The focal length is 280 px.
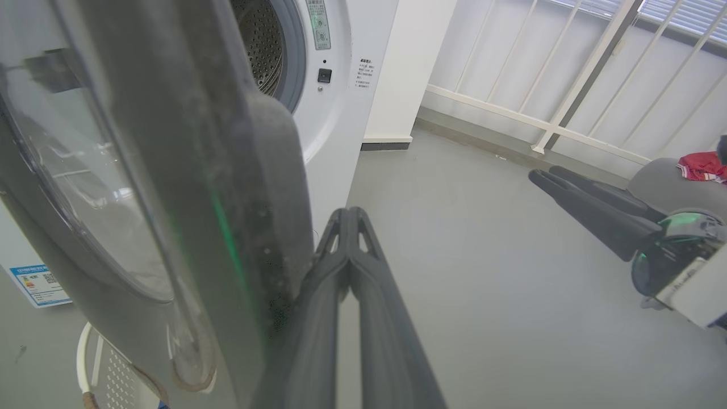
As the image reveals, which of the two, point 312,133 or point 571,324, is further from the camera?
point 571,324

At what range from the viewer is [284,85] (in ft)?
1.479

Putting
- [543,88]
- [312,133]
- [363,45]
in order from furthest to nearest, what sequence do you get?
1. [543,88]
2. [312,133]
3. [363,45]

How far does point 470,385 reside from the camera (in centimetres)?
58.2

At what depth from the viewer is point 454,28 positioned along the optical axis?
163.5 cm

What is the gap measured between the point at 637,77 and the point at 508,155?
2.441 feet

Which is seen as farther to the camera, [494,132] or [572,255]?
[494,132]

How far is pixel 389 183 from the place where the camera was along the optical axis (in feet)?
3.838

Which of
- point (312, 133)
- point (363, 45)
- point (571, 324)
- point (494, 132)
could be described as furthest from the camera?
point (494, 132)

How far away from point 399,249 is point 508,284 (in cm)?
35.1

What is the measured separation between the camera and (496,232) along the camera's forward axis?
105.0cm

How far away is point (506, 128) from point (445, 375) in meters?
1.678

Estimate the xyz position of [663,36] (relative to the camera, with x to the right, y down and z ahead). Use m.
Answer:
(1.498, -0.801, 1.264)

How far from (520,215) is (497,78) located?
962 mm

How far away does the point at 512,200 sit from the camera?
1270 mm

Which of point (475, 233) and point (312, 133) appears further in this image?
point (475, 233)

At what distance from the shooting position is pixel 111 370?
0.380 metres

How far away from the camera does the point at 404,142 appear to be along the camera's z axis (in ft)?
4.741

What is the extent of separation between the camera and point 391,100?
4.123 ft

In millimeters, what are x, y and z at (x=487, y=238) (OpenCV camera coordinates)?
(459, 152, 1009)

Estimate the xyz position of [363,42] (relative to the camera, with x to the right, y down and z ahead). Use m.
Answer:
(0.004, -0.247, 0.442)

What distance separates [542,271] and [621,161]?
1.269 meters

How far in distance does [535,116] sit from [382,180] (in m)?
1.202
